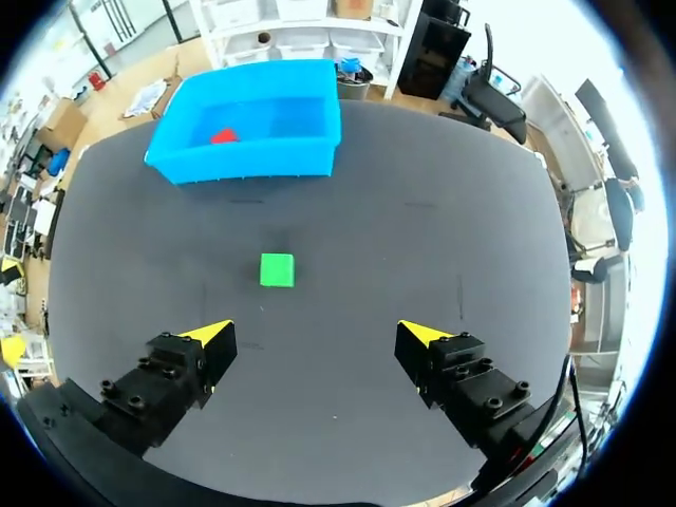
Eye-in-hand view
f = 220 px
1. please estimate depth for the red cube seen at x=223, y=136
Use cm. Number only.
23.2
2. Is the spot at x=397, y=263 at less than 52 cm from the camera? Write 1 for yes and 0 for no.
1
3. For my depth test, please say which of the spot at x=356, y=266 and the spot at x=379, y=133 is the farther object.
spot at x=379, y=133
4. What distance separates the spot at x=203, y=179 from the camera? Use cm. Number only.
24.2
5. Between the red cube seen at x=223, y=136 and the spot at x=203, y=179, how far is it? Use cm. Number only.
5.9
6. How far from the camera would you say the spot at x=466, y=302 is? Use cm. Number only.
22.7
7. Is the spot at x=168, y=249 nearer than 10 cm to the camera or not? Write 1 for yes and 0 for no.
0
